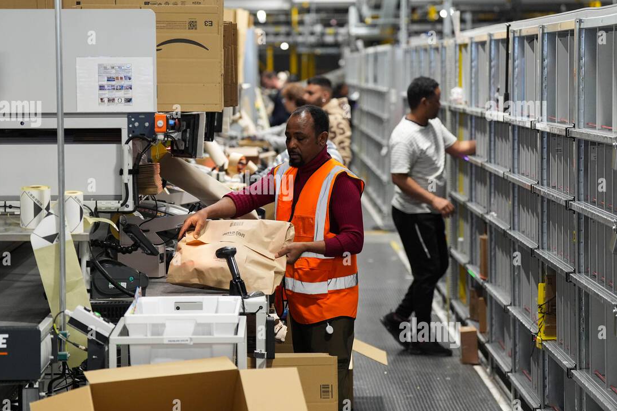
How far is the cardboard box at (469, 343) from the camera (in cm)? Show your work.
Edge pixels: (468, 326), (470, 365)
True size ≈ 26.3 cm
Size in pixels = √((470 - 468)² + (365 - 326)²) = 39 px
Focal length ≈ 860 px
Depth = focal length × true size / size in pixels = 860 × 26.3 / 39 = 579.9 cm
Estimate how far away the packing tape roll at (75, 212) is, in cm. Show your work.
Edge pixels: (74, 190), (74, 234)
True size ≈ 15.5 cm
Size in pixels = 234 - 190 = 44 px
Depth = focal length × true size / size in pixels = 860 × 15.5 / 44 = 303.0 cm
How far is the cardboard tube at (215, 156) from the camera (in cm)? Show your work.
Edge pixels: (207, 141), (226, 169)
True size ≈ 26.8 cm
Size in pixels = √((226 - 207)² + (169 - 141)²) = 34 px
Depth = focal length × true size / size in pixels = 860 × 26.8 / 34 = 677.9 cm
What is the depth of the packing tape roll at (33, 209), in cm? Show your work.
Edge pixels: (33, 185), (33, 229)
True size ≈ 15.9 cm
Size in pixels = 229 - 185 = 44 px
Depth = focal length × true size / size in pixels = 860 × 15.9 / 44 = 310.8 cm
